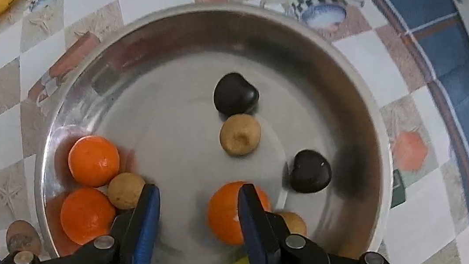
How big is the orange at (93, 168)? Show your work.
True span ≈ 3.5 cm
Edges: (93, 135), (93, 187)
Span in pixels = 187 - 135 = 52 px
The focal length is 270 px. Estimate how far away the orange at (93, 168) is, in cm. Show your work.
Distance = focal length * true span / span in pixels = 270 * 3.5 / 52 = 18.2 cm
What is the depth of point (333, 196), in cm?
15.4
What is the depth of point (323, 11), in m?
0.194
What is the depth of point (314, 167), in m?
0.147
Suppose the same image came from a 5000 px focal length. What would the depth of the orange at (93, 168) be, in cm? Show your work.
Distance = focal length * true span / span in pixels = 5000 * 3.5 / 52 = 336.5 cm
